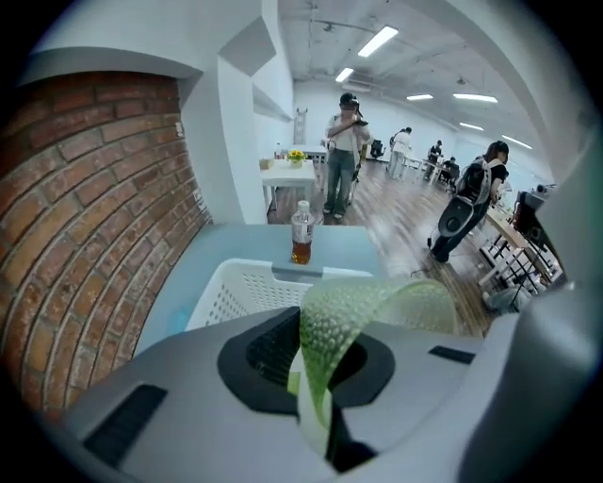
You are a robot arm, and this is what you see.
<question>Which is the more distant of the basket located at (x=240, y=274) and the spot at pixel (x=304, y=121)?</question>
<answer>spot at pixel (x=304, y=121)</answer>
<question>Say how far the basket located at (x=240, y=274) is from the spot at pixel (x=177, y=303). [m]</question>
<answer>0.35</answer>
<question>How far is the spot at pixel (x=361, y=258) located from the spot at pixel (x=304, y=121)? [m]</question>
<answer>5.64</answer>
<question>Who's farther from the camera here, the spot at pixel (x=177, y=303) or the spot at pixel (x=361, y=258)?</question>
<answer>spot at pixel (x=361, y=258)</answer>
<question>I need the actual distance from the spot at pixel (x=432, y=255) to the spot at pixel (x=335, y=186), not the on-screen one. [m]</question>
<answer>1.67</answer>
